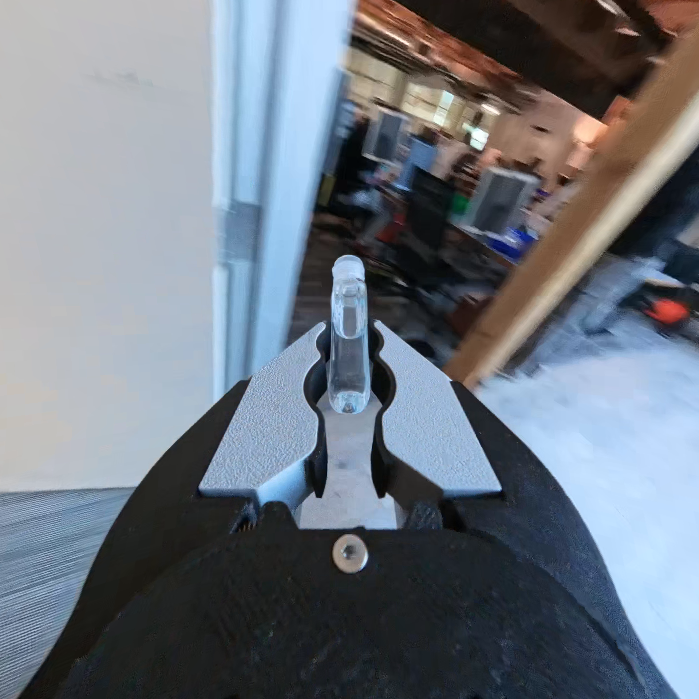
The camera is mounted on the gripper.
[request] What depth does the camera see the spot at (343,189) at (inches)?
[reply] Approximately 102.9 in.
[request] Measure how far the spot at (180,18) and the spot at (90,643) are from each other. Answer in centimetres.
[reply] Somewhere around 53.3 cm.
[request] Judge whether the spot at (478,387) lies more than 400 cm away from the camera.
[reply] No.
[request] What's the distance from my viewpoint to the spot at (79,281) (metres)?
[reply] 0.512 m from the camera.
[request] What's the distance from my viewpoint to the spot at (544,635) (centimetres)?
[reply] The depth is 4.1 cm.
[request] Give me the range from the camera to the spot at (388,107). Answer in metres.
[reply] Somewhere near 2.147 m.
